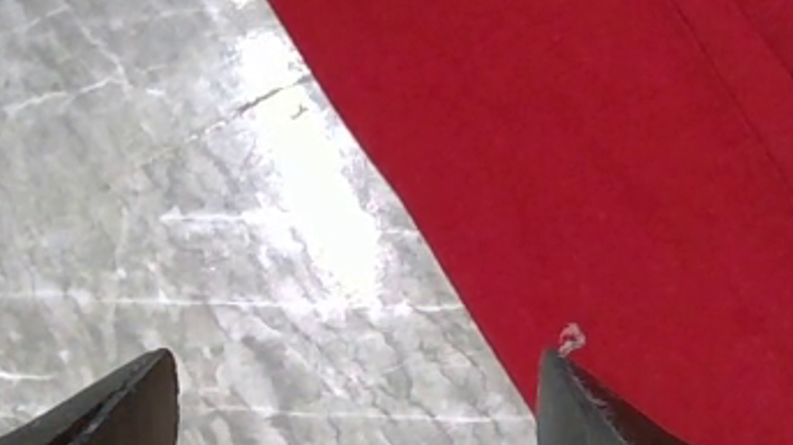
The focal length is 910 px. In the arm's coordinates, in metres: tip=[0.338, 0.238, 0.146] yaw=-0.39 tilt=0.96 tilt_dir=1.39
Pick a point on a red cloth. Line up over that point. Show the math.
Red cloth: pixel (697, 14)
Where the gripper would land: (495, 348)
Gap right in the picture ≈ 0.059 m
Gap up in the picture ≈ 0.094 m
Picture right, in the arm's axes = (cos(yaw), sin(yaw)) = (cos(-0.39), sin(-0.39)) = (0.925, -0.380)
Picture up, in the arm's axes = (-sin(yaw), cos(yaw)) = (0.380, 0.925)
Move = gap right × picture right + gap up × picture up = 0.059 × (0.925, -0.380) + 0.094 × (0.380, 0.925) = (0.090, 0.065) m
New position = tip + move = (0.338, 0.238) + (0.090, 0.065) = (0.428, 0.303) m
Length of the move = √(0.090² + 0.065²) = 0.111 m
Lined up to begin with (within 0.02 m)? 0.111 ≥ 0.02, so no
